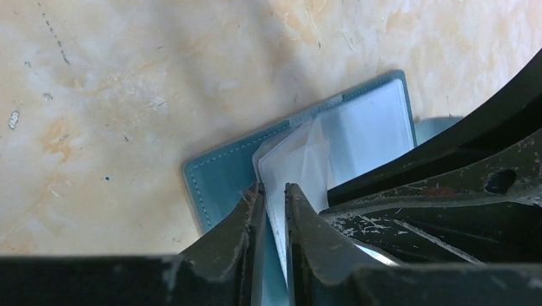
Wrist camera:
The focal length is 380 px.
Quick one: depth of the surface at (295, 32)?
(A) 186.0 cm (B) 40.6 cm (C) 86.9 cm (D) 19.0 cm
-> (D) 19.0 cm
The surface at (56, 148) or the surface at (391, 51), farther from camera?
(A) the surface at (56, 148) (B) the surface at (391, 51)
-> (B) the surface at (391, 51)
How far is the surface at (380, 133) from where the picture was taken?
(A) 23.3 cm (B) 62.7 cm (C) 102.8 cm (D) 38.2 cm
-> (A) 23.3 cm
Estimate how far from the lens the surface at (420, 58) is.
(A) 13.9 cm (B) 4.1 cm (C) 25.5 cm (D) 7.6 cm
-> (C) 25.5 cm
Quick one: depth of the surface at (155, 23)?
(A) 23.7 cm (B) 37.9 cm (C) 9.3 cm (D) 14.8 cm
-> (D) 14.8 cm
Range to the surface at (58, 109)?
(A) 19.7 cm (B) 13.1 cm
-> (B) 13.1 cm
